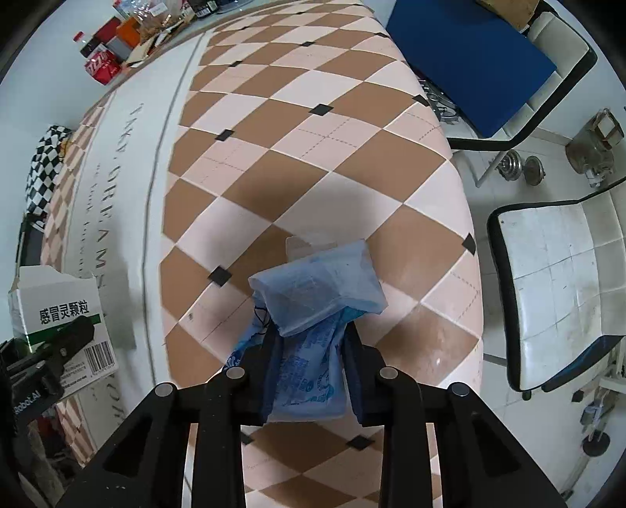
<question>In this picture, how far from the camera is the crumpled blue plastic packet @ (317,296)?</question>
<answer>0.106 metres, roughly.</answer>
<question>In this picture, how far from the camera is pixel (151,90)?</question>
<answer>0.227 metres, roughly.</answer>
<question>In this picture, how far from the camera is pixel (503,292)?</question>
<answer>0.407 metres, roughly.</answer>
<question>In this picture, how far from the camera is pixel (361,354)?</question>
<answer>0.091 metres, roughly.</answer>
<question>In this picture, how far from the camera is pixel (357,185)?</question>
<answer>0.148 metres, roughly.</answer>
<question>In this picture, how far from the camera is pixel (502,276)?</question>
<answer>0.407 metres, roughly.</answer>
